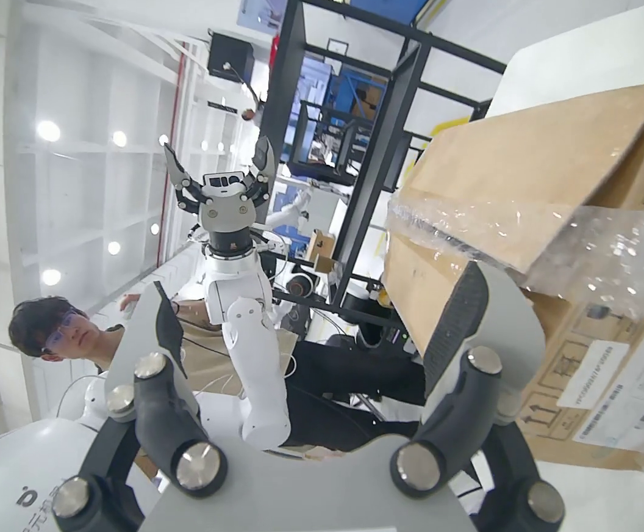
Find the depth of the box at (552, 173). Answer in m. 0.180 m.
Quick one: depth of point (477, 338)? Answer in m. 0.077 m.
Give me the depth of point (594, 487). Answer in m. 0.258 m.
What is the distance between the camera and point (571, 296)? Answer in m. 0.162 m.
